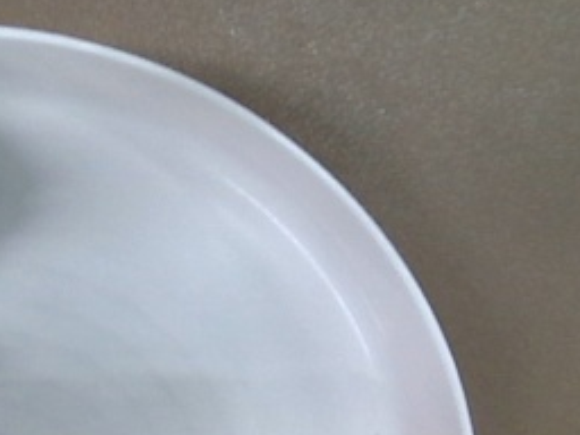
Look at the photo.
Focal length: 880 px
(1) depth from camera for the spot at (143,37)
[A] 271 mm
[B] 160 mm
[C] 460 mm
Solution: B
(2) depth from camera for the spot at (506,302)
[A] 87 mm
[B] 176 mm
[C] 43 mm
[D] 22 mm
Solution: B
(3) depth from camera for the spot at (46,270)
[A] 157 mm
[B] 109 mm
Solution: A
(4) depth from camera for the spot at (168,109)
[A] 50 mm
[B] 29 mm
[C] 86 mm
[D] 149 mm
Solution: D
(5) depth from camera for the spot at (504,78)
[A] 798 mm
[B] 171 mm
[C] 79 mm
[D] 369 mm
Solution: B
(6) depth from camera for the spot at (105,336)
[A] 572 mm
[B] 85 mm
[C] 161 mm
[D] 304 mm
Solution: C
